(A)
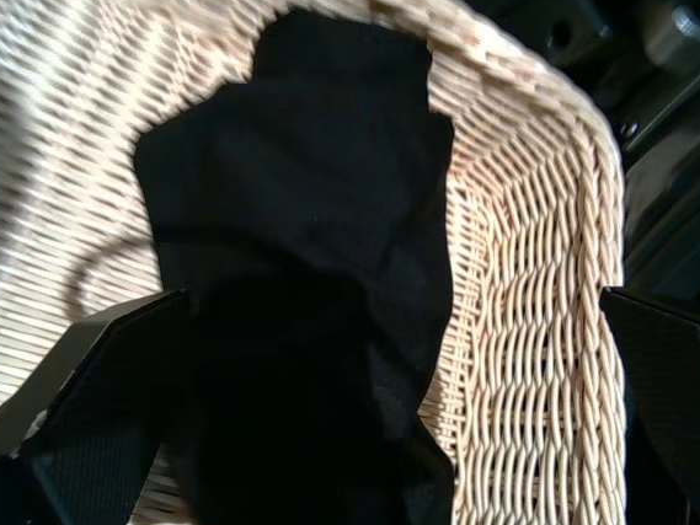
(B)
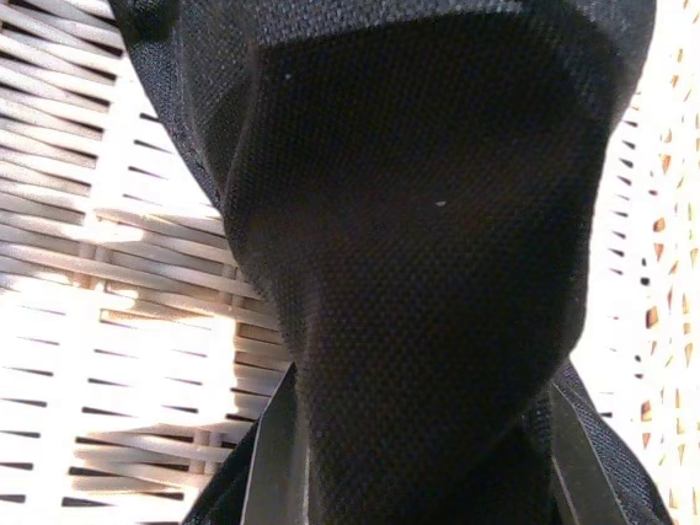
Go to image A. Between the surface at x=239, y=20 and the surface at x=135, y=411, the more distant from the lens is the surface at x=239, y=20.
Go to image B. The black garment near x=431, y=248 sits 6.8 cm from the camera.
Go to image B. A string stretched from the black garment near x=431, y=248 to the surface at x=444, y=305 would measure 0.8 cm.
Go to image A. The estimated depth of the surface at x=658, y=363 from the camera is 8.3 cm.
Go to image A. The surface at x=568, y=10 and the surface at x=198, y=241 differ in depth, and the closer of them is the surface at x=198, y=241.
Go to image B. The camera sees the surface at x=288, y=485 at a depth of 8.8 cm.
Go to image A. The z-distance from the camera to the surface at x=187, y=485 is 14.9 cm.
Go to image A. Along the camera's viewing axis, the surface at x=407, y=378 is 14.0 cm out.
